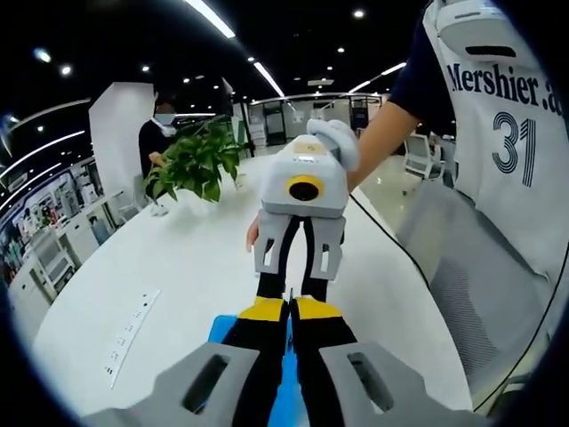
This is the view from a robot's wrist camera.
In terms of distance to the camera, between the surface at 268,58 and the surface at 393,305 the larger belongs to the surface at 268,58.
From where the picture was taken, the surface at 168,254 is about 47 cm away.
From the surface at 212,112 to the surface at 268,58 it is 284 cm.
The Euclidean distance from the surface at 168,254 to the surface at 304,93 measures 663 cm.
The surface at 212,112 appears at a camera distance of 501 cm.
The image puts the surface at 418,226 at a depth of 37 cm.
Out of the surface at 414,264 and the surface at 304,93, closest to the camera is the surface at 414,264.
